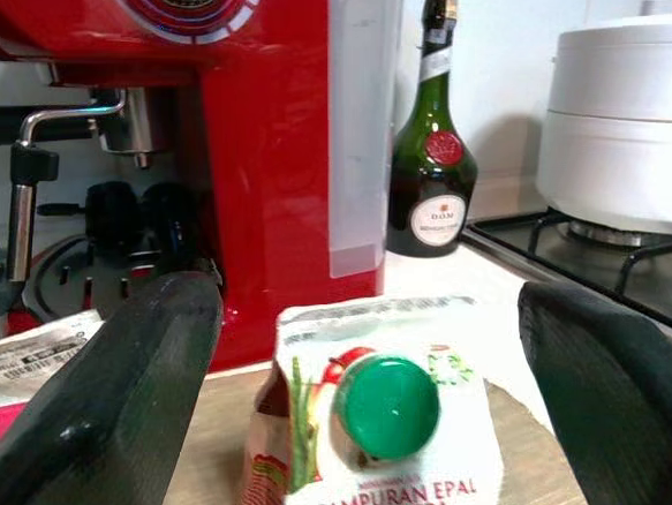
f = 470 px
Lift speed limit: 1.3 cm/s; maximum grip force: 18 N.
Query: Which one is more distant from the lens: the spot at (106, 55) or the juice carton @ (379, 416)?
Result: the spot at (106, 55)
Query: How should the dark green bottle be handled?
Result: Grip it gently but firmly and keep it upright, since it looks like glass and could break.
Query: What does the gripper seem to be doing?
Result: It seems to be reaching for the drink carton on the counter with its jaws open.
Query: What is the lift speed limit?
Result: 1.3 cm/s
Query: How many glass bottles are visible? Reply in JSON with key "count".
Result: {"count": 1}
